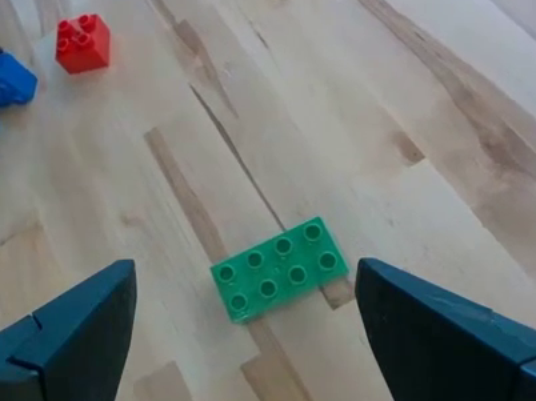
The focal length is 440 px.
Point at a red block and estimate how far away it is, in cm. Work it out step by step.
Location: (83, 32)
Edges: (83, 15), (83, 71)
Size in the image = 71 - 15 = 56 px
Actual size ≈ 3.7 cm
Distance from the camera = focal length · actual size / size in the image = 440 · 3.7 / 56 = 29.1 cm
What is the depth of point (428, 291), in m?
0.09
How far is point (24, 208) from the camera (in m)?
0.29
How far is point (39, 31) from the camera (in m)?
0.34
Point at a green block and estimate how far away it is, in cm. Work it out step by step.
Location: (267, 276)
Edges: (222, 297), (335, 243)
Size in the image = √((335 - 222)² + (297 - 243)²) = 125 px
Actual size ≈ 6.2 cm
Distance from the camera = focal length · actual size / size in the image = 440 · 6.2 / 125 = 21.8 cm
